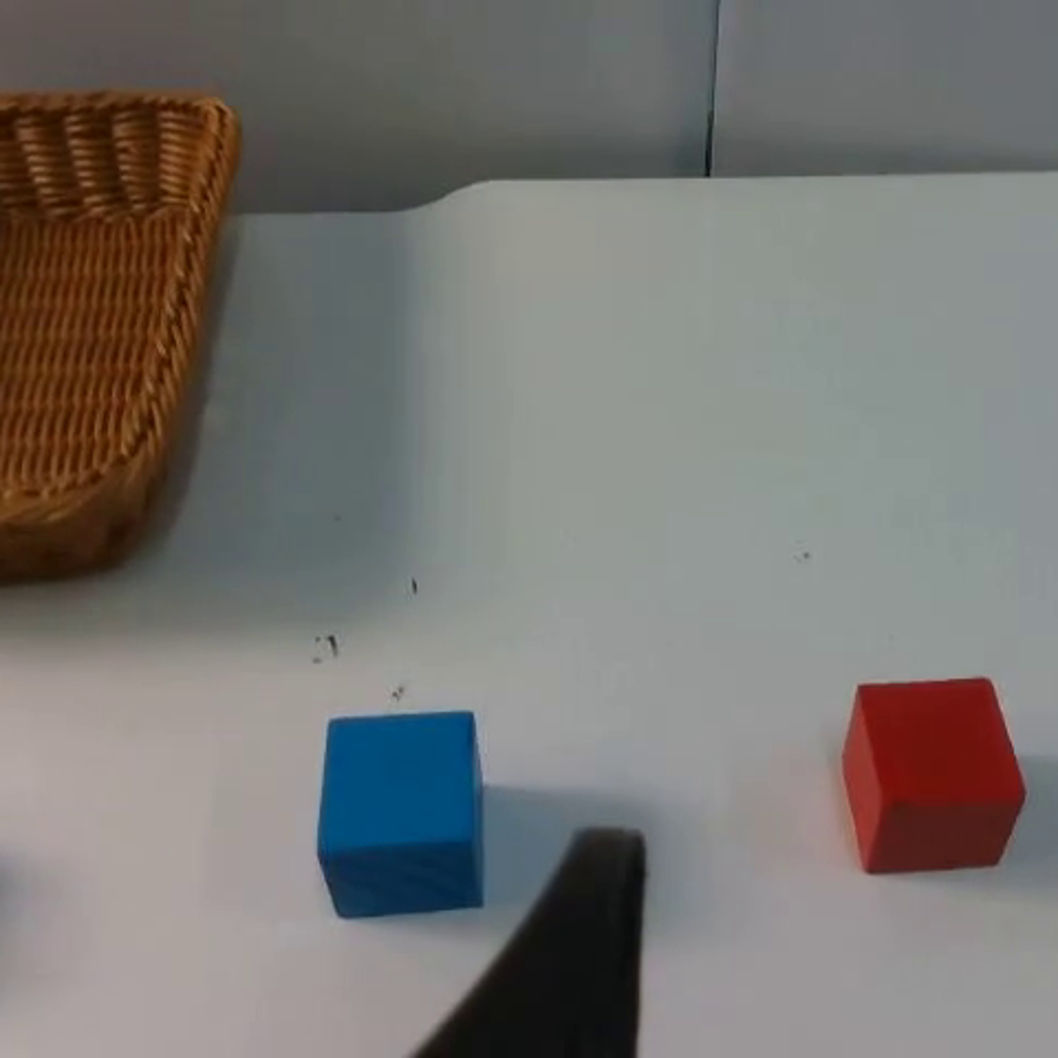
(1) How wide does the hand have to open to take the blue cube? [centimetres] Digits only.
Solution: 5.1
